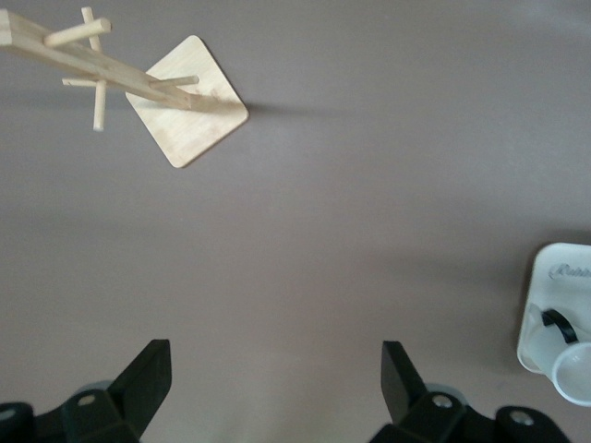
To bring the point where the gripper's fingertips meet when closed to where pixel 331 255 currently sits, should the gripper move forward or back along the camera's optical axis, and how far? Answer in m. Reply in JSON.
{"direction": "forward", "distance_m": 0.447}

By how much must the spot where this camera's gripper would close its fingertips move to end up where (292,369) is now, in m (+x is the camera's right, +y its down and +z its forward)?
(-0.001, 0.202, 0.490)

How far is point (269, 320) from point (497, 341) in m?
0.392

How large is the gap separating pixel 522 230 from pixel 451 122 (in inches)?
8.12

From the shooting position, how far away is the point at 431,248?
0.588 meters

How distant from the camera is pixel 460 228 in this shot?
577mm

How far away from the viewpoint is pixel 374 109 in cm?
56.6

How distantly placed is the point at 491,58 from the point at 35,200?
823 millimetres

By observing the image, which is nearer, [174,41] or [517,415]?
[517,415]

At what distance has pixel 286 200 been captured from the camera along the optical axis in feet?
1.991

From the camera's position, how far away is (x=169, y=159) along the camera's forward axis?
61.4 centimetres

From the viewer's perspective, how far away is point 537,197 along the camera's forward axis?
555mm

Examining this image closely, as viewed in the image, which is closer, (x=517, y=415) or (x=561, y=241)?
(x=517, y=415)

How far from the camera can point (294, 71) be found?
572mm

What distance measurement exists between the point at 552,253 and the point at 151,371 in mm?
627

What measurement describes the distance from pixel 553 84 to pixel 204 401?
80.4 centimetres

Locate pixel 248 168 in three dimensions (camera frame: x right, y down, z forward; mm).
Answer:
(-84, -96, 606)

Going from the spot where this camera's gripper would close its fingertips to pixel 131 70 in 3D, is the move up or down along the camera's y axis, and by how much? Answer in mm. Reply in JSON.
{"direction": "up", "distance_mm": 245}

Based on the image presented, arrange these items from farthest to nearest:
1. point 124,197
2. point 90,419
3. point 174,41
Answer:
point 124,197, point 174,41, point 90,419

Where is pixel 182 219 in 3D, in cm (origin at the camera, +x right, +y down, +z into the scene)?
(-20.7, -1.1, 63.6)

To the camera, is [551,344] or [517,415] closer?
[517,415]

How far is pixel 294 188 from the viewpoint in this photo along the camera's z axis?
60.2cm

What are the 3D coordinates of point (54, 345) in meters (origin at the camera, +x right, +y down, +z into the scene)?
(-0.492, 0.242, 0.714)

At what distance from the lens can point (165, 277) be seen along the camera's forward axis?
658 mm

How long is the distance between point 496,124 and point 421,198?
0.158 m

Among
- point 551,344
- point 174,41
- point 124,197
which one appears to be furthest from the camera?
point 124,197

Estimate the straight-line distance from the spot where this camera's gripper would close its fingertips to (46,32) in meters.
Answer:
0.331
